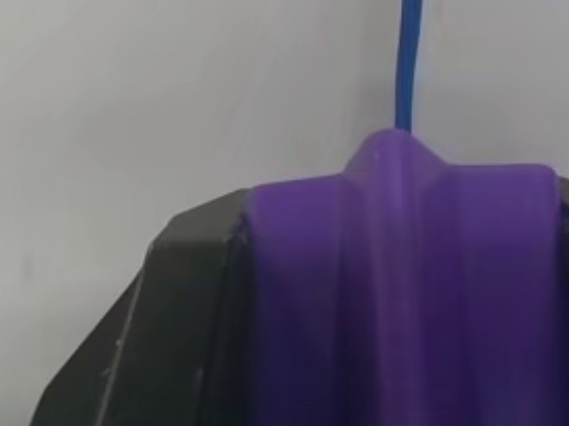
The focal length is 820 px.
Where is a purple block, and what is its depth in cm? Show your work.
Position in the image: (406, 311)
Edge pixels: (256, 300), (562, 294)
Size in pixels = sqrt((562 - 256)^2 + (300 - 294)^2) = 306 px
True size: about 2.9 cm
Depth = focal length * true size / size in pixels = 820 * 2.9 / 306 = 7.8 cm
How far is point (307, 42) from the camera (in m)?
0.110
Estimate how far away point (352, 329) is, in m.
0.076
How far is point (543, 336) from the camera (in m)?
0.074
